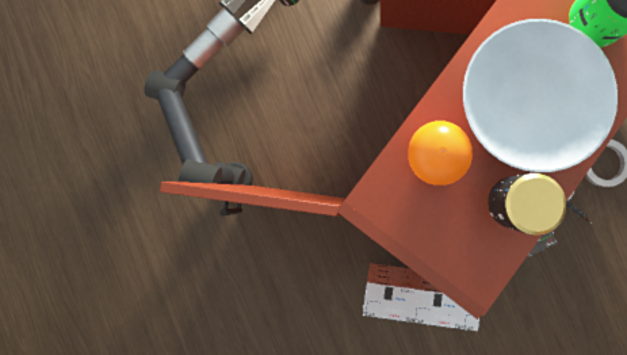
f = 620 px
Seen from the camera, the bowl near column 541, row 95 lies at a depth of 767 mm.
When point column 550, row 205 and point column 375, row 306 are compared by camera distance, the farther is point column 375, row 306.
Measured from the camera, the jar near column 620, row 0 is 630 mm away.
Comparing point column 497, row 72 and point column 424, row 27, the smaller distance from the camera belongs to point column 497, row 72.
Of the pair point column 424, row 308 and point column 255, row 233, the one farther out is point column 255, row 233.
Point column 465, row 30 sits 1319 mm from the camera.
